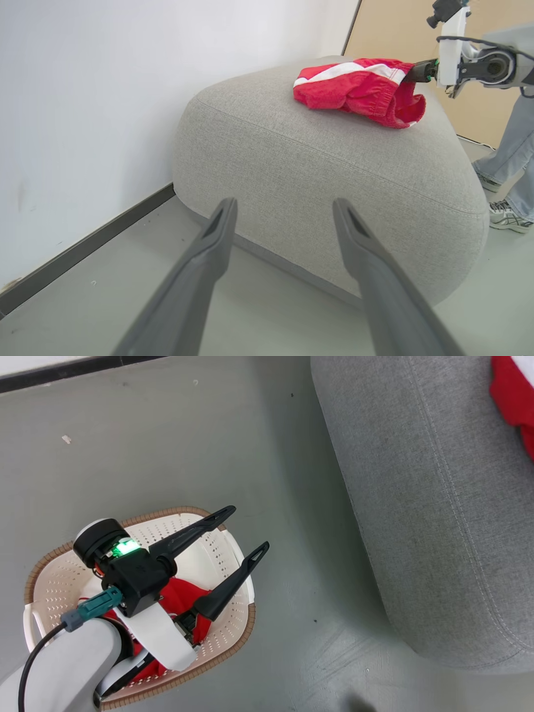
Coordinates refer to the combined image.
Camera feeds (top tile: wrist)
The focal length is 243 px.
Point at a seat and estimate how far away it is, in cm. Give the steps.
Pixel: (319, 164)
Edge pixels: (194, 96), (485, 245)
Apparent span = sqrt((485 - 194)^2 + (245 - 96)^2) = 327 px
True span ≈ 51.0 cm
Depth = focal length * true span / apparent span = 243 * 51.0 / 327 = 37.9 cm
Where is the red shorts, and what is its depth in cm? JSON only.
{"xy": [358, 91], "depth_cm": 37.1}
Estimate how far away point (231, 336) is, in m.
0.417
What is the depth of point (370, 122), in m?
0.414
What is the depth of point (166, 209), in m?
0.604
